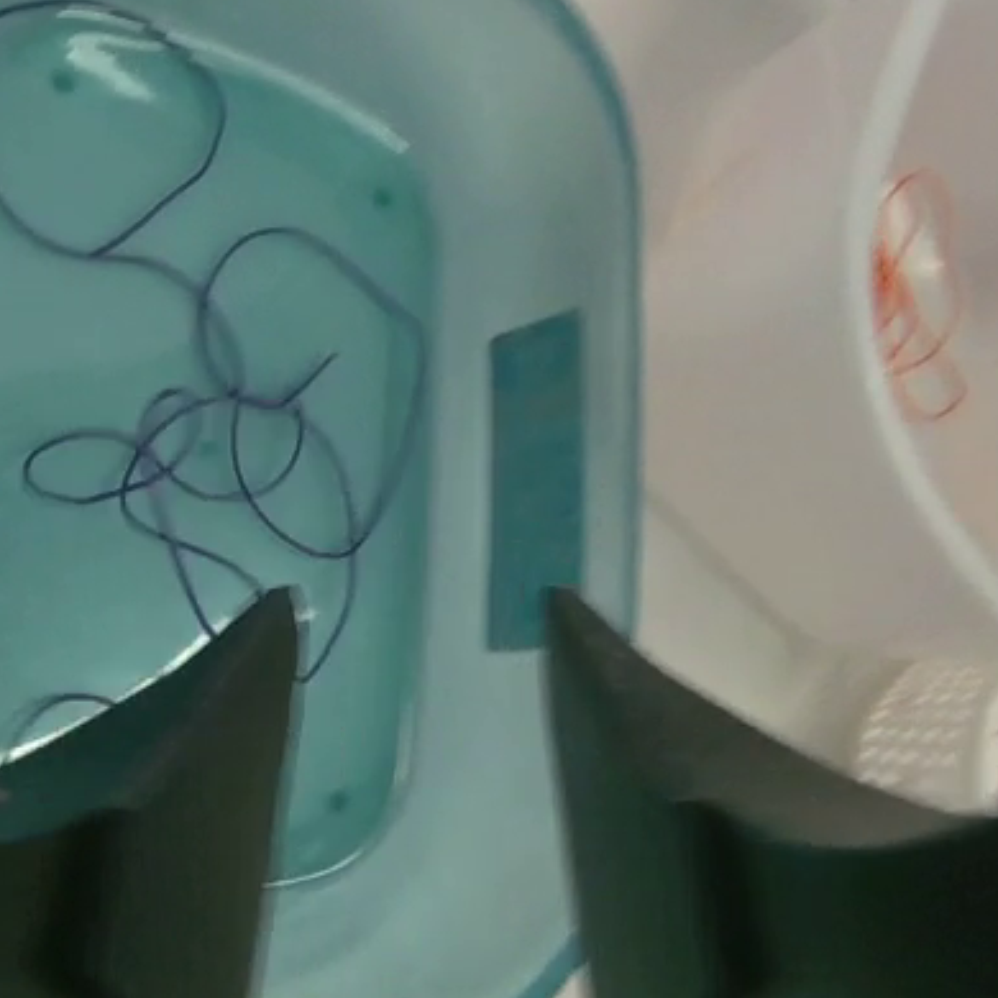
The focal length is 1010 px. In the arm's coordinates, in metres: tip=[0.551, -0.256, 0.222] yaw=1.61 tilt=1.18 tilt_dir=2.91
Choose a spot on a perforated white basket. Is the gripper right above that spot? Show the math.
Perforated white basket: pixel (966, 738)
Where the gripper would land: (75, 664)
Error right in the picture ≈ 0.387 m
Error up in the picture ≈ -0.028 m
Picture right, in the arm's axes = (cos(yaw), sin(yaw)) = (cos(1.61), sin(1.61)) = (-0.039, 0.999)
Picture up, in the arm's axes = (-sin(yaw), cos(yaw)) = (-0.999, -0.039)
Move = error right × picture right + error up × picture up = 0.387 × (-0.039, 0.999) + (-0.028) × (-0.999, -0.039) = (0.013, 0.388) m
Target = tip + move = (0.551, -0.256) + (0.013, 0.388) = (0.564, 0.132) m
Distance to move = √(0.013² + 0.388²) = 0.388 m
Lined up (within 0.02 m)? 0.388 ≥ 0.02, so no
